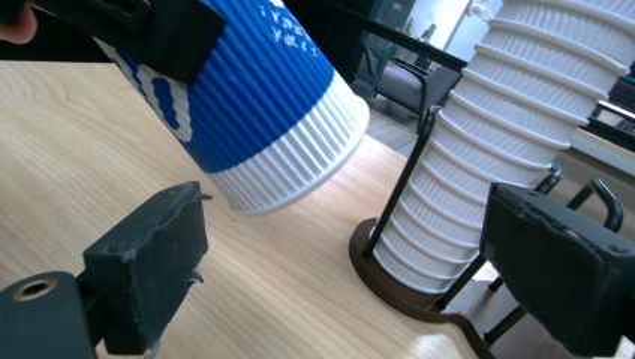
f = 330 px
Query: The point at (450, 132): how much farther than the point at (307, 172) in mm? Leave out the unit.
Result: 89
Query: From the camera, how far is the point at (153, 310) in mm? Leave out the unit.
Result: 66
Query: Is the point at (337, 142) at less than 300 millimetres from the camera?
Result: yes
Query: What's the z-distance of the point at (68, 190) from the camera in mm? Leave out the unit.
Result: 218
